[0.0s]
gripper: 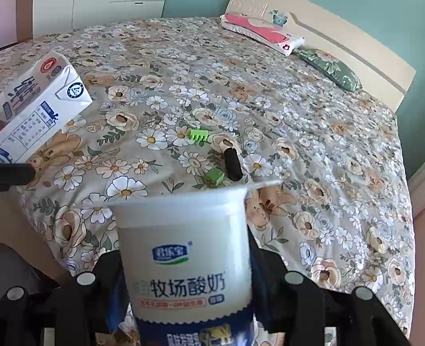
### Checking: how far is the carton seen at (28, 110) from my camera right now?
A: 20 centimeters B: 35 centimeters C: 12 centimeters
C

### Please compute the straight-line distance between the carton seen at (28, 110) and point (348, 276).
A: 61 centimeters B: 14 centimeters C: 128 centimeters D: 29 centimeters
A

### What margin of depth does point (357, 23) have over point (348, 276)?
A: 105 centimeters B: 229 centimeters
A

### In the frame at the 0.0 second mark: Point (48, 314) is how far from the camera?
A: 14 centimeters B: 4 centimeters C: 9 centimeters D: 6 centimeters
D

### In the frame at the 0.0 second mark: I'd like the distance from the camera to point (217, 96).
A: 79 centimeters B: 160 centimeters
A

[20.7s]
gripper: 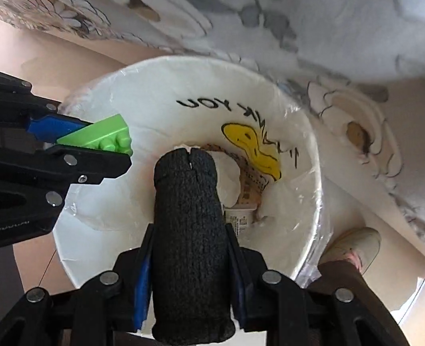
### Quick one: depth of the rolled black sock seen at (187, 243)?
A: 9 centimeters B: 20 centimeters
A

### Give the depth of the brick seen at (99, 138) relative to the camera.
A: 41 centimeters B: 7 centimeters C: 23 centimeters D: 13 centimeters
D

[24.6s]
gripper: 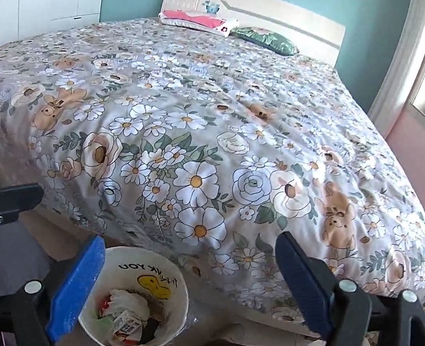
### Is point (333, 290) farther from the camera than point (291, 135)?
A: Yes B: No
B

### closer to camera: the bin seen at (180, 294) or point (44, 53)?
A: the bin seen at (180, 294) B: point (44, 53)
A

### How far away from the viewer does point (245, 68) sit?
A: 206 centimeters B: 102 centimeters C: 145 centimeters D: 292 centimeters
B

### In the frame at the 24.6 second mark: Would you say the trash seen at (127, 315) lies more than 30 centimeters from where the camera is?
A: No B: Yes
B

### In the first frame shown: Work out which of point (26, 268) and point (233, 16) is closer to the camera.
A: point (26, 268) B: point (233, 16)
A

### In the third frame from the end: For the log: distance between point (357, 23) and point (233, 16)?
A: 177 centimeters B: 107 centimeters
B

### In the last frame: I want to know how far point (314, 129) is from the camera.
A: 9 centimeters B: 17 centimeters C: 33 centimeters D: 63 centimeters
D

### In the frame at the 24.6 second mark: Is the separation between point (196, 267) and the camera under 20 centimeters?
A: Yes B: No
B

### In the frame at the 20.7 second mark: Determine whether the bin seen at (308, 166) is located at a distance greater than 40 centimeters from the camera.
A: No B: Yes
A

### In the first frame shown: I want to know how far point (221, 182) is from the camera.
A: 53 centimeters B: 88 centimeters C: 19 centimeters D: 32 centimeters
A

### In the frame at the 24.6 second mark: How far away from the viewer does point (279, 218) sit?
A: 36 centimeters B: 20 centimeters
A

